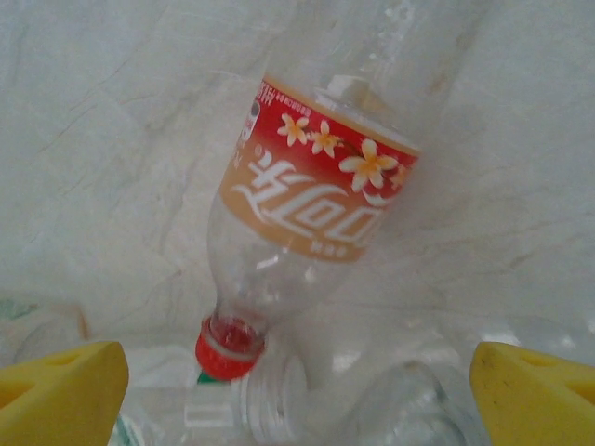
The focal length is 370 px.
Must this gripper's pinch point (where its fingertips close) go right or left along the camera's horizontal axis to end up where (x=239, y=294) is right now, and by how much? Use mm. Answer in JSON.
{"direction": "left", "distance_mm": 22}

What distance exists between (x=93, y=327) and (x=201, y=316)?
0.311 feet

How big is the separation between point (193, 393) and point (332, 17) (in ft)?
0.607

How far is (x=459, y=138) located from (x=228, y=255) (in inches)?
4.07

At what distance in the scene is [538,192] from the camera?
0.466ft

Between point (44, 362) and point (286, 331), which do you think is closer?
point (44, 362)

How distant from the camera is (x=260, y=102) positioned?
0.116 metres

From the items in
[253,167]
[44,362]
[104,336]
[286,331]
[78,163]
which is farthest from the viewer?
[104,336]

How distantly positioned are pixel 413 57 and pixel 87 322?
0.853 ft

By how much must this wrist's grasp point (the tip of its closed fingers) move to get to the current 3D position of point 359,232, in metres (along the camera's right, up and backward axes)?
(0.021, 0.032, -0.029)

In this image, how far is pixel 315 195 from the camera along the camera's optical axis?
0.112 m

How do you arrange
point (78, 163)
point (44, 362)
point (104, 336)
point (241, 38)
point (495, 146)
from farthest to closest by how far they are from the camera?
1. point (104, 336)
2. point (78, 163)
3. point (241, 38)
4. point (495, 146)
5. point (44, 362)

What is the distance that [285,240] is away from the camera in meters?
0.119

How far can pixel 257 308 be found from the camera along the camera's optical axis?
0.146 meters

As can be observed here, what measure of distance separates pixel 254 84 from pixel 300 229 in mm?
92

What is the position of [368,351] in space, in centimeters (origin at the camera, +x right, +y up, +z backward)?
(3.8, -6.4, -18.2)

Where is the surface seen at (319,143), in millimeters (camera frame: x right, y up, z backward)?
(8, 23, -106)

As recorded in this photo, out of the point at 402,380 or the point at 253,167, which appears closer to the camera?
the point at 253,167

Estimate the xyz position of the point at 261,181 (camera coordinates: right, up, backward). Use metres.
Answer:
(-0.010, 0.014, -0.116)

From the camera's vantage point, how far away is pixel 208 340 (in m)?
0.163

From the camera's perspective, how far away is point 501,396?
81 mm

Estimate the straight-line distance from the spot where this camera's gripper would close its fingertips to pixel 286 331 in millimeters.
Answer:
106

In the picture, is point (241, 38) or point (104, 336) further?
point (104, 336)

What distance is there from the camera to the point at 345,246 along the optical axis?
12.3 centimetres

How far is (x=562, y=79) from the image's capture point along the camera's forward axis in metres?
0.132

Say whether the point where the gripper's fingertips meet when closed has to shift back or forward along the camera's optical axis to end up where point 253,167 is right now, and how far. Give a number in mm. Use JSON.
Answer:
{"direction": "forward", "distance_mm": 25}

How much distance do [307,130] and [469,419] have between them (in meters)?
0.123
